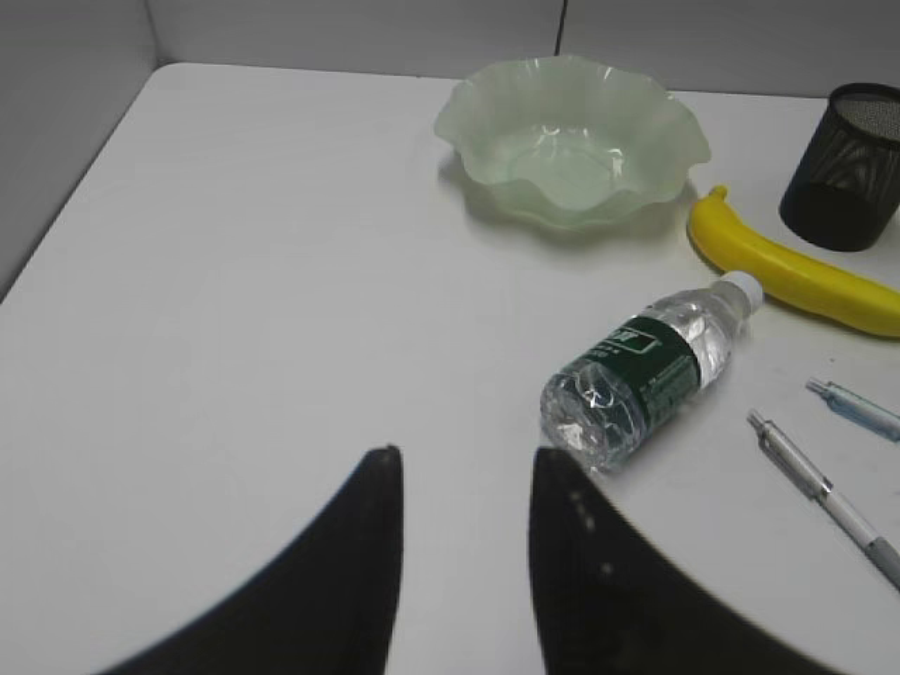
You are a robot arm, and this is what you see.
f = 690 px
the bottle seen at column 646, row 370 real width ... 5.7 cm
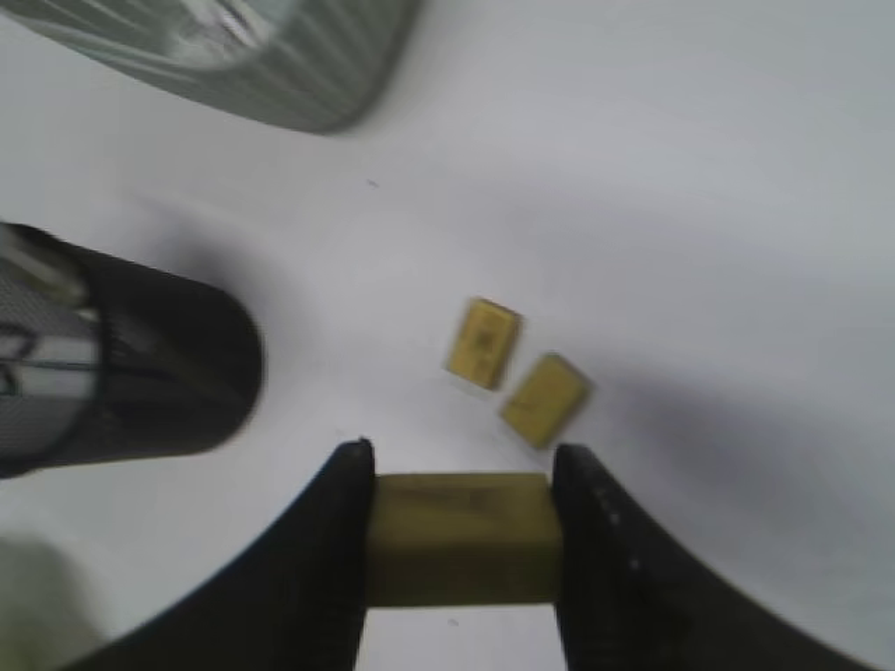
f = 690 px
the yellow eraser seen at column 463, row 538 real width ... 2.0 cm
